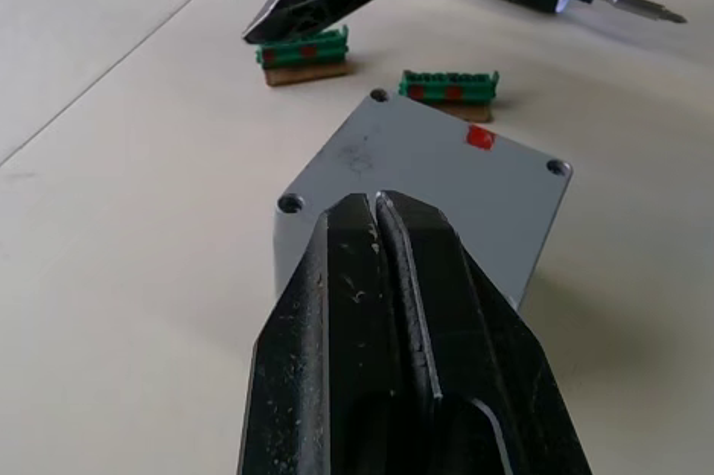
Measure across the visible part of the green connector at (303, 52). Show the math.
Physical size: about 4.7 cm
Opposite edges: (258, 62), (346, 43)
Size in pixels = sqrt((346 - 258)^2 + (62 - 43)^2) = 90 px
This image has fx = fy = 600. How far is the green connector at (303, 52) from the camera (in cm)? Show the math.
Distance = focal length * physical size / size in pixels = 600 * 4.7 / 90 = 31.3 cm
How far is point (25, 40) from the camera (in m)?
0.321
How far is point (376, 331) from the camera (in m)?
0.063
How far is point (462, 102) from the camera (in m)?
0.302
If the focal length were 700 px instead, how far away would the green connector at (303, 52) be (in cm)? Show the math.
Distance = focal length * physical size / size in pixels = 700 * 4.7 / 90 = 36.6 cm
